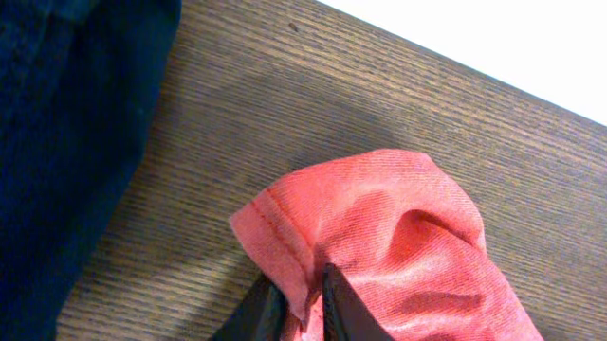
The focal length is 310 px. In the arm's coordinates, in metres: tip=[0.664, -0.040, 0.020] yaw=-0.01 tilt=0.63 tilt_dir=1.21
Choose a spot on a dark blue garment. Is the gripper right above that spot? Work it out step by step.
Dark blue garment: at (65, 142)
Where the gripper would land: (288, 267)
Error right in the picture ≈ -0.064 m
Error up in the picture ≈ 0.038 m
Picture right, in the arm's axes = (cos(yaw), sin(yaw)) = (cos(-0.01), sin(-0.01)) = (1.000, -0.010)
Picture up, in the arm's axes = (-sin(yaw), cos(yaw)) = (0.010, 1.000)
Move = error right × picture right + error up × picture up = -0.064 × (1.000, -0.010) + 0.038 × (0.010, 1.000) = (-0.064, 0.039) m
Goal = tip + move = (0.664, -0.040) + (-0.064, 0.039) = (0.600, -0.001) m
Distance to move = √((-0.064)² + 0.039²) = 0.075 m
Lined up (within 0.02 m)? 0.075 ≥ 0.02, so no
